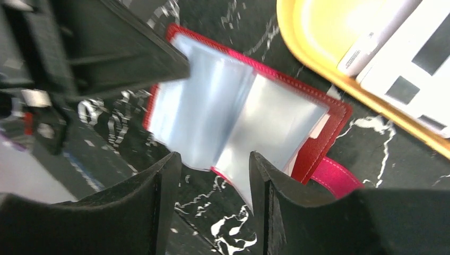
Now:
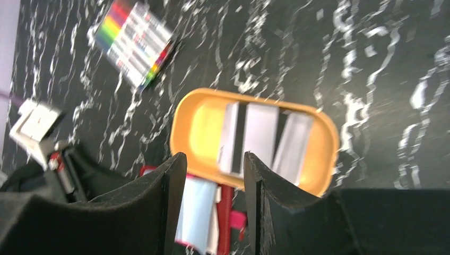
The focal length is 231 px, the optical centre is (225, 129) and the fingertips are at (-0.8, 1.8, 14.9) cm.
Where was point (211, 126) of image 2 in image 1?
out of view
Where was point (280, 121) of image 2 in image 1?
out of view
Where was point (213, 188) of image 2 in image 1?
[319, 115]
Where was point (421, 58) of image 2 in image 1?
out of view
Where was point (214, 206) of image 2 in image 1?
[302, 144]
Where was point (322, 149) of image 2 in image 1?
out of view
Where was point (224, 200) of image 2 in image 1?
[324, 137]
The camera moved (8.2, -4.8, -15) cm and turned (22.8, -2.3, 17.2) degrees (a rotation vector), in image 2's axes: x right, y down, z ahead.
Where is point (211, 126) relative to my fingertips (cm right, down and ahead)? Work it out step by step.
In image 1: out of view, so can't triangulate
Depth by eye ≈ 31.3 cm
Right of the camera = (x - centre x) × depth / focal length = (211 - 225) × 31.3 / 231 = -1.9 cm
Down from the camera = (y - centre y) × depth / focal length = (126 - 129) × 31.3 / 231 = -0.4 cm
From the fingertips = (right, down, depth) - fingertips = (-1.9, -0.4, 31.3) - (-0.8, 1.8, 14.9) = (-1.1, -2.2, 16.4) cm
If I closed now, would that point be between the fingertips? no
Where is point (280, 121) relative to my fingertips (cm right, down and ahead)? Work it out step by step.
In image 1: out of view, so can't triangulate
Depth by eye ≈ 25.6 cm
Right of the camera = (x - centre x) × depth / focal length = (280 - 225) × 25.6 / 231 = 6.1 cm
Down from the camera = (y - centre y) × depth / focal length = (121 - 129) × 25.6 / 231 = -0.9 cm
From the fingertips = (right, down, depth) - fingertips = (6.1, -0.9, 25.6) - (-0.8, 1.8, 14.9) = (6.9, -2.7, 10.7) cm
If I closed now, would that point be between the fingertips? no
